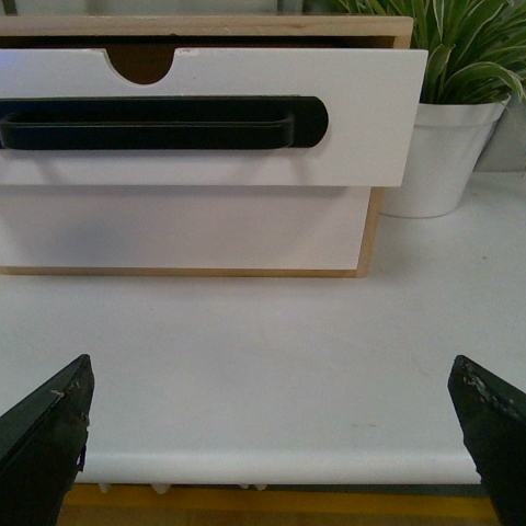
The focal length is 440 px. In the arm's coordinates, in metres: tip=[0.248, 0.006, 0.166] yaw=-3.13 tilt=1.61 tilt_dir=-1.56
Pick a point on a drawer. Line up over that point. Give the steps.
Drawer: at (151, 115)
Spot straight below the gripper: below the image
Offset right in the image: about -0.052 m
Offset up in the image: about 0.190 m
Image right, in the arm's axes = (cos(yaw), sin(yaw)) = (cos(-3.13), sin(-3.13)) = (-1.000, -0.012)
Image up, in the arm's axes = (-sin(yaw), cos(yaw)) = (0.012, -1.000)
Move = offset right * image right + offset up * image up = -0.052 * (-1.000, -0.012) + 0.190 * (0.012, -1.000) = (0.054, -0.189) m
Target = tip + move = (0.248, 0.006) + (0.054, -0.189) = (0.302, -0.183) m
Distance to move = sqrt(0.054^2 + (-0.189)^2) = 0.197 m
Lined up to begin with (within 0.02 m)? 0.197 >= 0.02, so no
